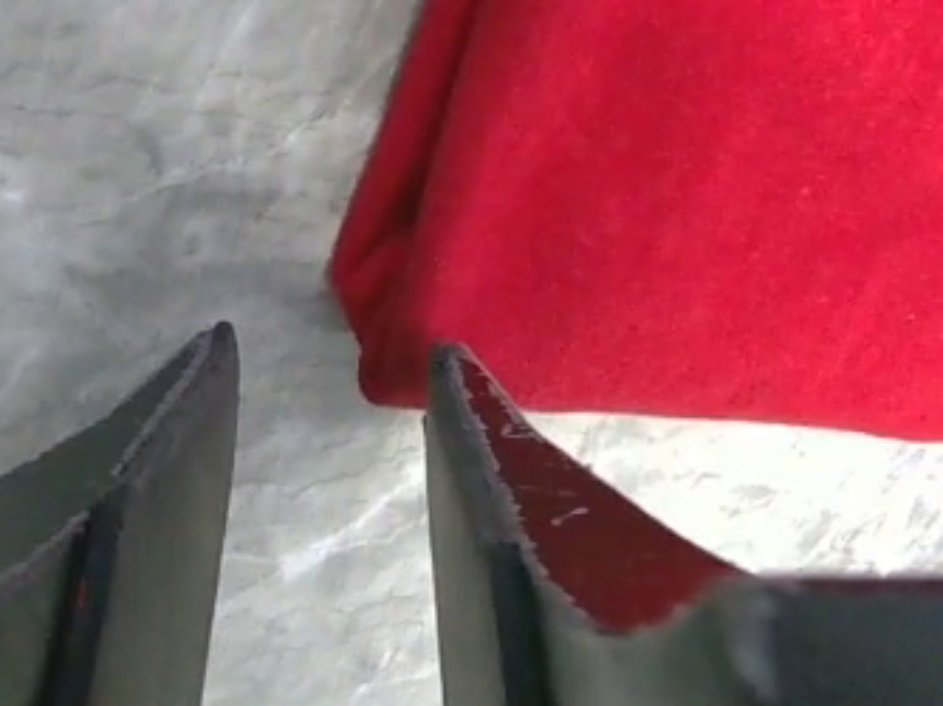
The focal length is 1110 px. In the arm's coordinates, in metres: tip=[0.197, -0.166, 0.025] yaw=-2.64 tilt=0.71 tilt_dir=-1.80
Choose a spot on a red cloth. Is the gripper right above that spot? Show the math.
Red cloth: pixel (839, 94)
Where the gripper would land: (280, 315)
Gap right in the picture ≈ 0.096 m
Gap up in the picture ≈ 0.025 m
Picture right, in the arm's axes = (cos(yaw), sin(yaw)) = (cos(-2.64), sin(-2.64)) = (-0.877, -0.481)
Picture up, in the arm's axes = (-sin(yaw), cos(yaw)) = (0.481, -0.877)
Move = gap right · picture right + gap up · picture up = 0.096 · (-0.877, -0.481) + 0.025 · (0.481, -0.877) = (-0.072, -0.068) m
New position = tip + move = (0.197, -0.166) + (-0.072, -0.068) = (0.125, -0.234) m
Length of the move = √((-0.072)² + (-0.068)²) = 0.099 m
Lined up (within 0.02 m)? 0.099 ≥ 0.02, so no
